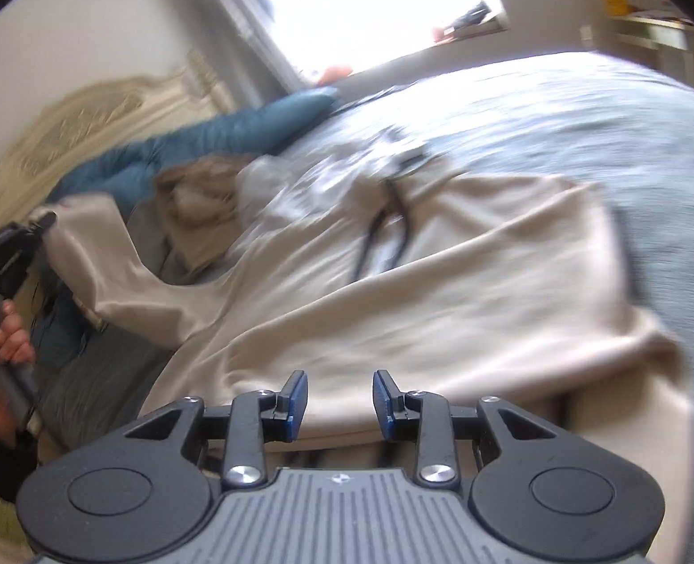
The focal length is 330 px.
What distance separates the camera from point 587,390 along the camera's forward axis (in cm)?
14.7

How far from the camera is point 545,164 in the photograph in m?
0.362

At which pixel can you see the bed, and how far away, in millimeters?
[588, 114], 412 millimeters

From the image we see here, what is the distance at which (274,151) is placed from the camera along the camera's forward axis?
1.175 m

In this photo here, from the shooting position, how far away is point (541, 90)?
0.590m

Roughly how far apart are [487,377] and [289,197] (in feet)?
1.664

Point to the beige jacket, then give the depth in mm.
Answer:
(432, 279), 280 mm

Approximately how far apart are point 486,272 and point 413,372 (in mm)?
106

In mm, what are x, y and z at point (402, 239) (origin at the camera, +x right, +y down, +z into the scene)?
(61, -47, 362)

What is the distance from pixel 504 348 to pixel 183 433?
0.191 metres

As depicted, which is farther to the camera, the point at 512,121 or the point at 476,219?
the point at 512,121

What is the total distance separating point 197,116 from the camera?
1.551 m

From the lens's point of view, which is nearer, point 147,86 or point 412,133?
point 412,133

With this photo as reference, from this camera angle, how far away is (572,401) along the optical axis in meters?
0.148

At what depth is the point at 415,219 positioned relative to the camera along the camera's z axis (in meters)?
0.369

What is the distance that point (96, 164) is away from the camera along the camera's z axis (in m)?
0.933

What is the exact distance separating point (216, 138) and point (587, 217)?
3.762 ft

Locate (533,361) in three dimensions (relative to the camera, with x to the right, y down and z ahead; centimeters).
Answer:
(11.2, 4.6, 17.3)

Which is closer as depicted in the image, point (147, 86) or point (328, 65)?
point (147, 86)
